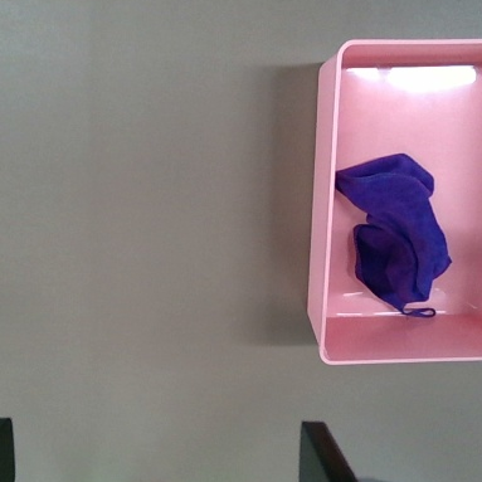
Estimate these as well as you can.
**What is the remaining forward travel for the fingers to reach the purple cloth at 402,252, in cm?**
That'd be 36.6 cm.

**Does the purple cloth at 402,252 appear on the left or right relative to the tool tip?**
I'd say right.

